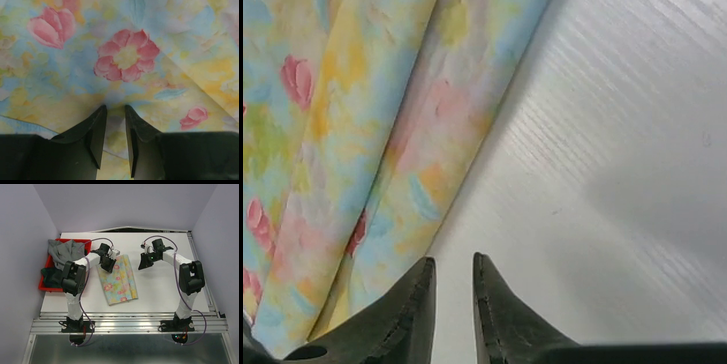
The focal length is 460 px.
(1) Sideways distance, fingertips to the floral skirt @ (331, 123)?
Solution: 6.7 cm to the left
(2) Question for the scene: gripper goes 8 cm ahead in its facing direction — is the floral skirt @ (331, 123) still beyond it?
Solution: yep
